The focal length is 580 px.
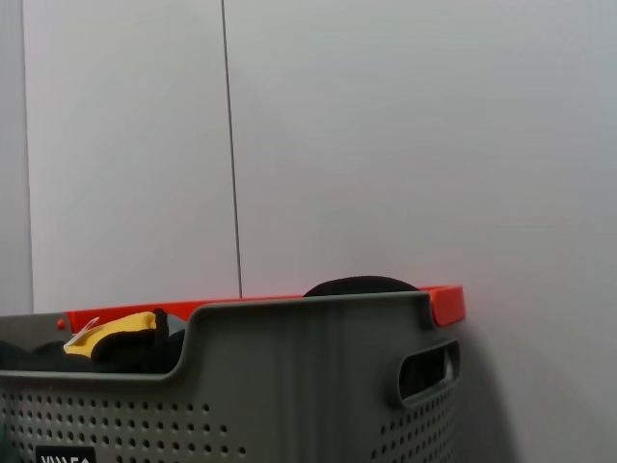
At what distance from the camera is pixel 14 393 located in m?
0.39

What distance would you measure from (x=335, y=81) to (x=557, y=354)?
32.2cm

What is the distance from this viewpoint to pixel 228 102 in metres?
0.66

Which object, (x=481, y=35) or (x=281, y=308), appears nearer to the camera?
(x=281, y=308)

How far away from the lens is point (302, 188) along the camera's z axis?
600 mm

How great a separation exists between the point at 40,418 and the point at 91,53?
1.906 feet

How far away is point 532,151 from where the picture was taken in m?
0.48

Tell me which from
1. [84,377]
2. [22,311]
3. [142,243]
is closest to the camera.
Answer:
[84,377]

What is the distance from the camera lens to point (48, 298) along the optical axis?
0.85 meters

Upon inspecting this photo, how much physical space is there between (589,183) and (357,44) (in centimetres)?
25.1

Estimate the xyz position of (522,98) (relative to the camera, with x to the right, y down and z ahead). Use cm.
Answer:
(17.1, -11.1, 48.5)

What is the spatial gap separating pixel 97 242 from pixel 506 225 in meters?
0.54

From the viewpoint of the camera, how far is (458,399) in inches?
19.64

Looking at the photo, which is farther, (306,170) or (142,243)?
(142,243)

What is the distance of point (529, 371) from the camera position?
0.47m

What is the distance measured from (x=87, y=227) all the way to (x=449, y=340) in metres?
0.57

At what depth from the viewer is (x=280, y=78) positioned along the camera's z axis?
62.1cm

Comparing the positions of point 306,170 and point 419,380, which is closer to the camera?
point 419,380

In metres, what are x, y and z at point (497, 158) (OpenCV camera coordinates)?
(0.154, -0.063, 0.493)

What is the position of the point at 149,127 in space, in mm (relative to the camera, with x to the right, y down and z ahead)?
(-207, -133, 738)

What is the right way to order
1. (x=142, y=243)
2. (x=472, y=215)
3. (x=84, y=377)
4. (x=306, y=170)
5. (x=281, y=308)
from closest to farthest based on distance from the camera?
(x=281, y=308) → (x=84, y=377) → (x=472, y=215) → (x=306, y=170) → (x=142, y=243)

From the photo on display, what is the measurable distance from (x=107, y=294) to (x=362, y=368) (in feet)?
1.81

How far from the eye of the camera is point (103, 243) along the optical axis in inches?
30.79
